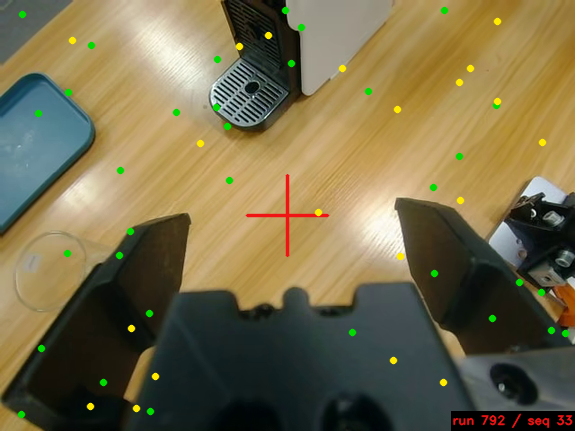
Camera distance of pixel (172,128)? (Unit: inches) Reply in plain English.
That's 13.6 in.
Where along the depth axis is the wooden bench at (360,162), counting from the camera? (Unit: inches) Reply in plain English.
I'd say 12.8 in.
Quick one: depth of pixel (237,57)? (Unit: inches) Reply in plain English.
14.3 in, roughly.
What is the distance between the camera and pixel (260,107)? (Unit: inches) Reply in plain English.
I'd estimate 12.6 in.
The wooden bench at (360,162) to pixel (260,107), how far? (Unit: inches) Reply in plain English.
approx 5.4 in
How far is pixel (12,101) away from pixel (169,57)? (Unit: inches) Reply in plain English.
About 9.2 in.
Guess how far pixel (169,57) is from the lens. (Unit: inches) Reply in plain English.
I'd estimate 14.5 in.
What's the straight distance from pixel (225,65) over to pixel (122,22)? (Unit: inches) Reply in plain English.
Just about 7.1 in.
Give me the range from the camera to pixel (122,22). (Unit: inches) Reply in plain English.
Around 15.1 in.
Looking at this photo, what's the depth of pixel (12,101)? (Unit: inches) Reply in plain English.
It's roughly 14.1 in from the lens.
